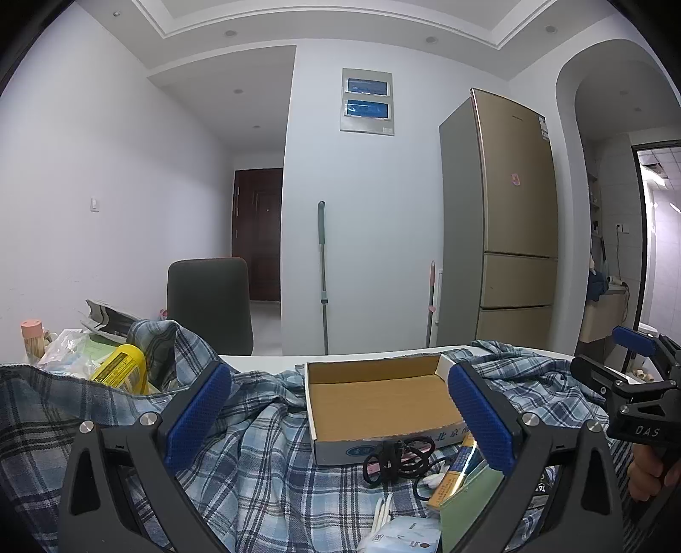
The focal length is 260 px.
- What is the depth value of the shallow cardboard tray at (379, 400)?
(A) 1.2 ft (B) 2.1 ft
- A
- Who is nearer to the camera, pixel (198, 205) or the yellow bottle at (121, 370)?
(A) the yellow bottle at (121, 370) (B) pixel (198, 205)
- A
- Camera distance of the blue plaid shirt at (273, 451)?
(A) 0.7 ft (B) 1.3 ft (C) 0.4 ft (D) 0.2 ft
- A
